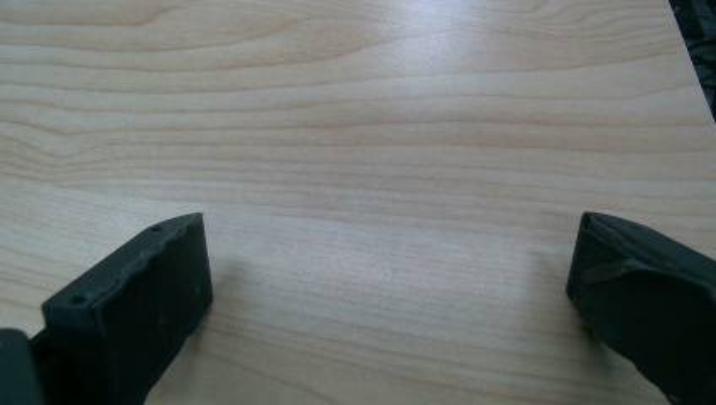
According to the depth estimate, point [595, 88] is 5.0in from the camera.
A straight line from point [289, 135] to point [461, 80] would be 2.6in long.
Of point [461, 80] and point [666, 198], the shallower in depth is point [666, 198].
